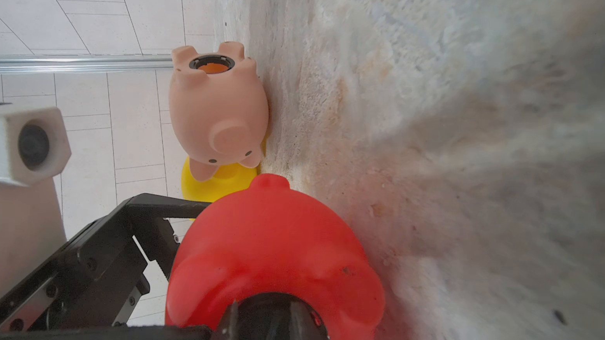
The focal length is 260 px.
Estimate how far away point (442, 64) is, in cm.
8.8
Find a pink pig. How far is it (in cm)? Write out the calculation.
Location: (218, 95)
Opposite edges: (170, 119), (265, 94)
Apparent size = √((265 - 170)² + (119 - 94)²) = 98 px
Actual size ≈ 9.4 cm
Depth = focal length × actual size / apparent size = 260 × 9.4 / 98 = 24.9 cm
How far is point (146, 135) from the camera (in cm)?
77.5
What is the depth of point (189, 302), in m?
0.10
